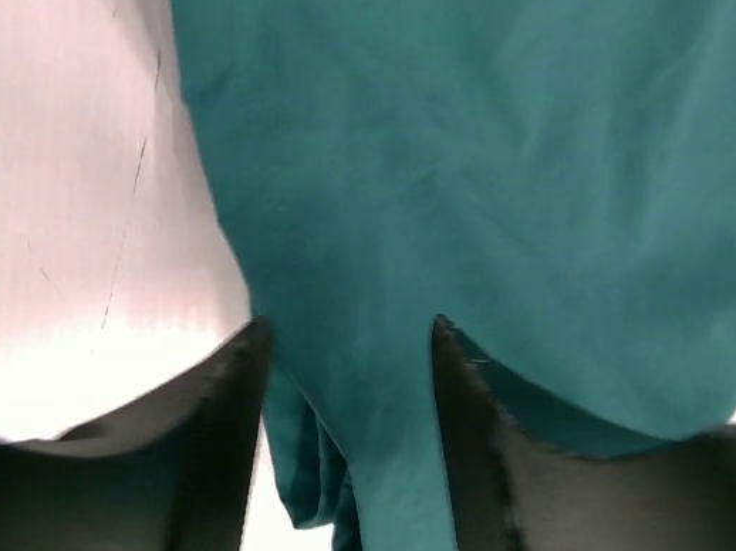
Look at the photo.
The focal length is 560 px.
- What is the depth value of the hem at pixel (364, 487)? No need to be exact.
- Around 17 centimeters.
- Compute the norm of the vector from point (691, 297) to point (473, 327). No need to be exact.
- Around 12 centimeters.
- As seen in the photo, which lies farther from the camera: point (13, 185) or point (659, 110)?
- Point (659, 110).
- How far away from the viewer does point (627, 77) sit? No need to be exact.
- Around 22 centimeters.
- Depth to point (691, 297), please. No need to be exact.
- Around 25 centimeters.
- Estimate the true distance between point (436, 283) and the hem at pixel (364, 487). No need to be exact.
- Around 7 centimeters.
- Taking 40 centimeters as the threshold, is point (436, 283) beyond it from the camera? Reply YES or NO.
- NO.
